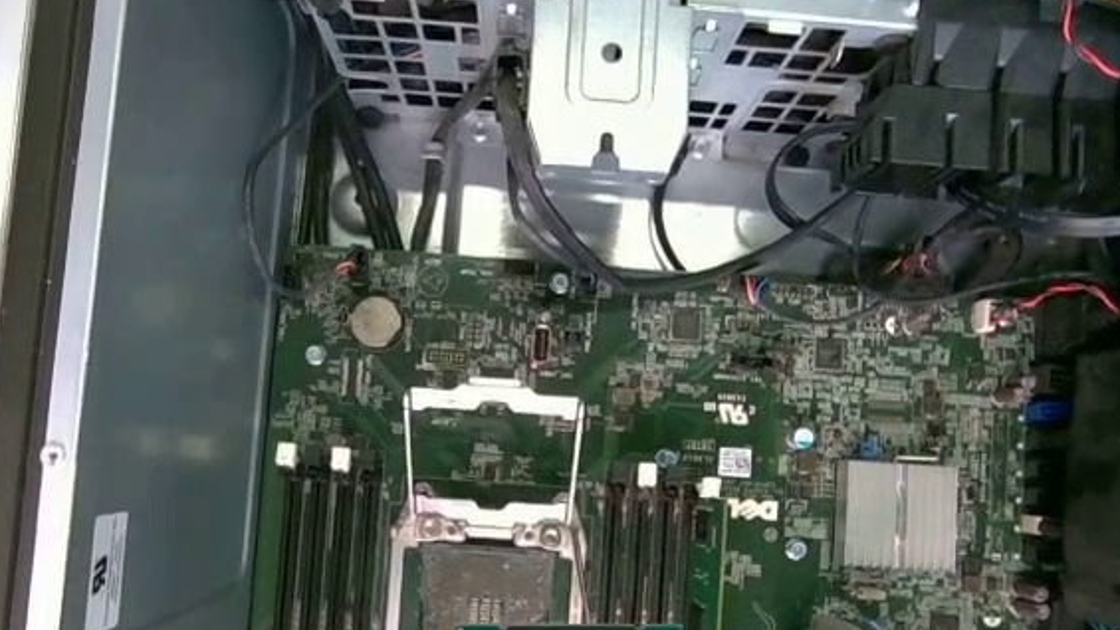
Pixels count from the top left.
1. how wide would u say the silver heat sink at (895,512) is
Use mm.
about 46 millimeters
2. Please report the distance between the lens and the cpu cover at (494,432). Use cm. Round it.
about 31 centimeters
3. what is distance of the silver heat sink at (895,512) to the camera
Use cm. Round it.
about 30 centimeters
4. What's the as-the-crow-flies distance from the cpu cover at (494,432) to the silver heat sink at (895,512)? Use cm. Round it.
about 16 centimeters
